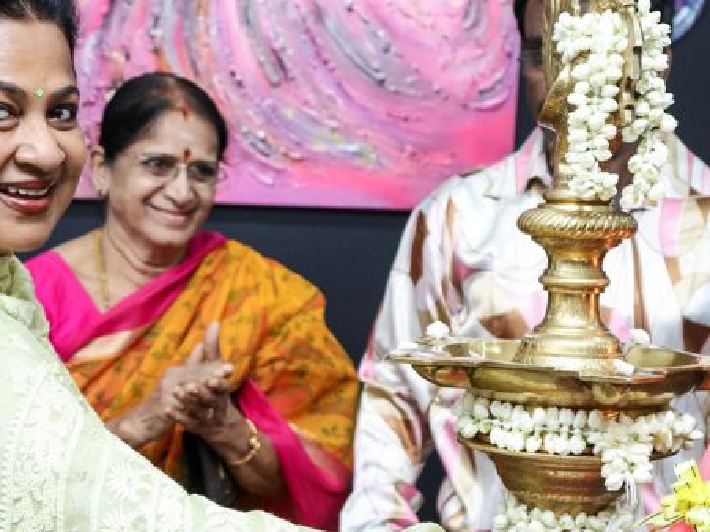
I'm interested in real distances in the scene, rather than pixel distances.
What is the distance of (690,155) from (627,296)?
0.34 meters

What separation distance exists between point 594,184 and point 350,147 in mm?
2274

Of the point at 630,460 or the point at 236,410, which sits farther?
the point at 236,410

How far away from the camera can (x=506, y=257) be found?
280cm

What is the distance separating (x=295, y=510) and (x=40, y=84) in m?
1.57

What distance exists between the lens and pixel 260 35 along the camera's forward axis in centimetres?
388

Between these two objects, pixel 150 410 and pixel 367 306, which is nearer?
pixel 150 410

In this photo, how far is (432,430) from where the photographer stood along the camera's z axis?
2815 millimetres

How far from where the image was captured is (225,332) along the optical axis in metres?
3.41

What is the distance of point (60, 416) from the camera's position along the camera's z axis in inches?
70.8

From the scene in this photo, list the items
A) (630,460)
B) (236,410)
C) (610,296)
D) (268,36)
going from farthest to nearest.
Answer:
1. (268,36)
2. (236,410)
3. (610,296)
4. (630,460)

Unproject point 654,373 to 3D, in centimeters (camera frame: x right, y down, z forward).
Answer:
(29, 10, 157)

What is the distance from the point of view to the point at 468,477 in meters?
2.72

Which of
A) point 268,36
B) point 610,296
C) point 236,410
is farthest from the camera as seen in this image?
point 268,36

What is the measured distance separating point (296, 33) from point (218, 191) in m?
0.42

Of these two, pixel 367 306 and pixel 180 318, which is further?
pixel 367 306

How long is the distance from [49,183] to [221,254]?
1.51 metres

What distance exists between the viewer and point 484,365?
5.31ft

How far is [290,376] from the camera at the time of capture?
3.46 metres

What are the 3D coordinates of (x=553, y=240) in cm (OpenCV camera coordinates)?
(21, -3, 169)

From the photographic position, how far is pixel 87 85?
3.84 metres

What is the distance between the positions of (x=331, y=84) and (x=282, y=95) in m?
0.12

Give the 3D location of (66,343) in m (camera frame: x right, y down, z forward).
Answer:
(-0.59, 0.16, 3.32)
